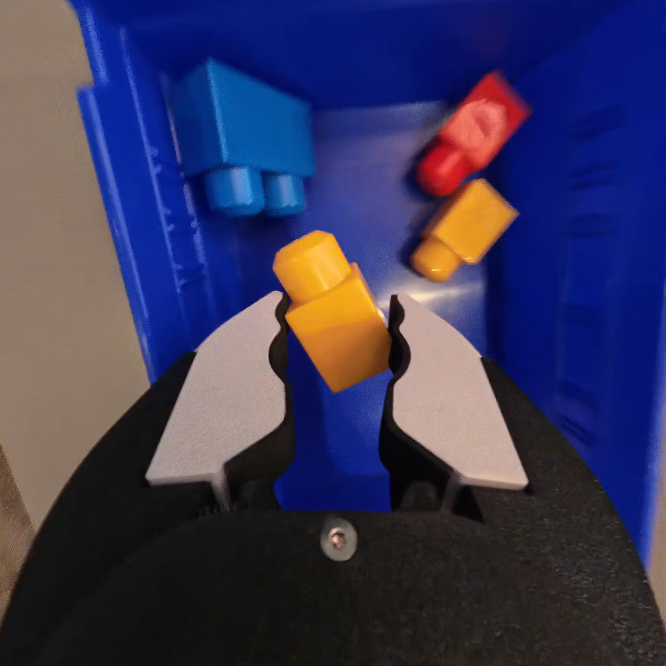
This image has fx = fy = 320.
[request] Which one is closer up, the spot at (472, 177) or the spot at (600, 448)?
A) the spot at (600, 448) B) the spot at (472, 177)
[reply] A)
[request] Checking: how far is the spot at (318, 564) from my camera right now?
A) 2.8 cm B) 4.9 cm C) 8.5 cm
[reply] B)
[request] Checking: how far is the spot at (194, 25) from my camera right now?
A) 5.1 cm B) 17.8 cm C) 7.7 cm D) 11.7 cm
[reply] D)
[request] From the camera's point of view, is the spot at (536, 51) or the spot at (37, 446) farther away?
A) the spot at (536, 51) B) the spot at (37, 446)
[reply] B)
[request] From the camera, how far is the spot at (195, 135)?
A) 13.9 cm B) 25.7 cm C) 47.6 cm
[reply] A)
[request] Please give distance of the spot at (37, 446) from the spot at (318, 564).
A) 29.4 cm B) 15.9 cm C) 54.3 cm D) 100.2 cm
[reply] A)
